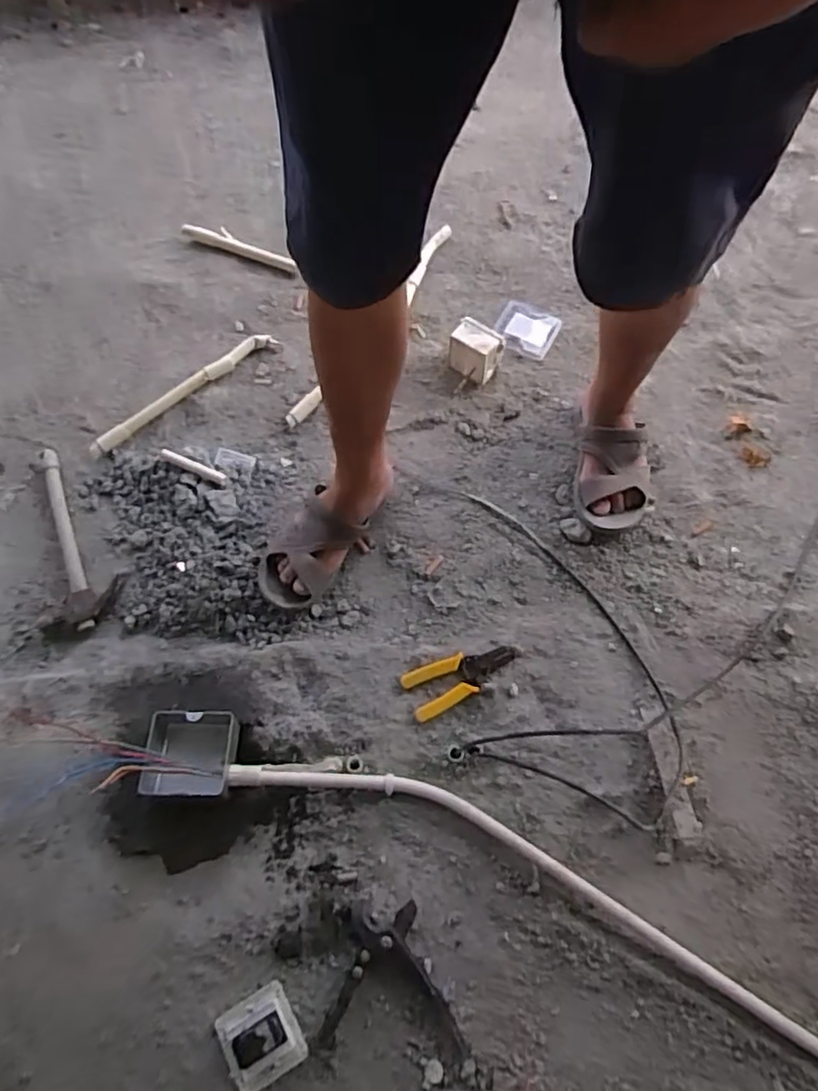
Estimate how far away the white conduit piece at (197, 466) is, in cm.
98.1
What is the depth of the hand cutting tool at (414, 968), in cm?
71.7
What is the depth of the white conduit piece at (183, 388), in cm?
106.0
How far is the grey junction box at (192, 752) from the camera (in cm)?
80.5
